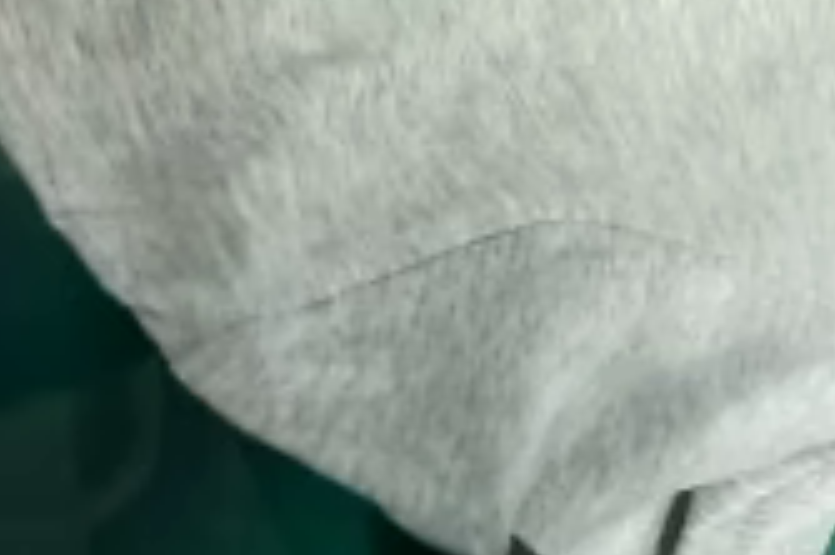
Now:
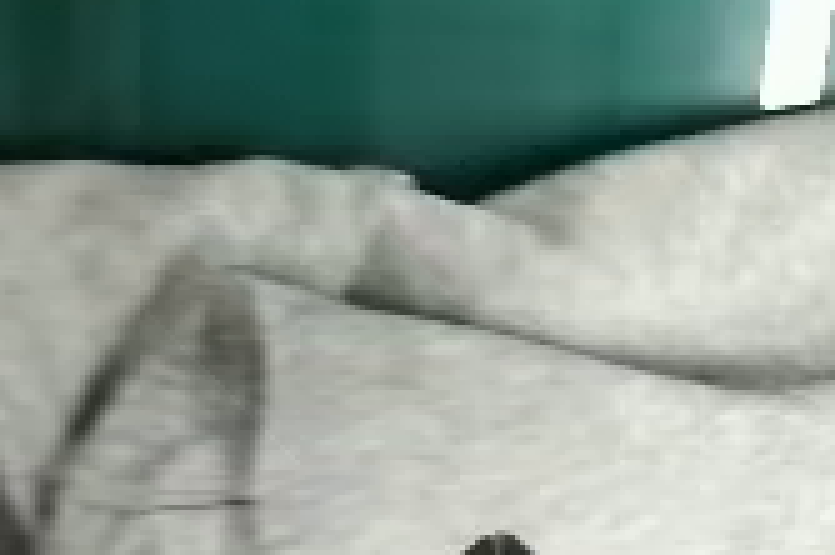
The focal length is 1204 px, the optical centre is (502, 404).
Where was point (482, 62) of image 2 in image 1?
out of view
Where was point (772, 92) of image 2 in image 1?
out of view
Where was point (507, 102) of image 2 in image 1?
out of view
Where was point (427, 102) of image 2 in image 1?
out of view
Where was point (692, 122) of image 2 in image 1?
out of view
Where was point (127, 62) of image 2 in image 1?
out of view
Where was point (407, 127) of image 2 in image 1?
out of view
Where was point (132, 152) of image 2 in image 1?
out of view
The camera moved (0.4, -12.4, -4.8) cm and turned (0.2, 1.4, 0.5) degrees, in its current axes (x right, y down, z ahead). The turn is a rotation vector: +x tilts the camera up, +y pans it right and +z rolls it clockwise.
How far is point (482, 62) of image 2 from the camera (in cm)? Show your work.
Same point in image 1: out of view, so can't triangulate
Estimated depth ≈ 27.4 cm
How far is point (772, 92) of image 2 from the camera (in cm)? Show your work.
Same point in image 1: out of view, so can't triangulate
Estimated depth ≈ 31.8 cm
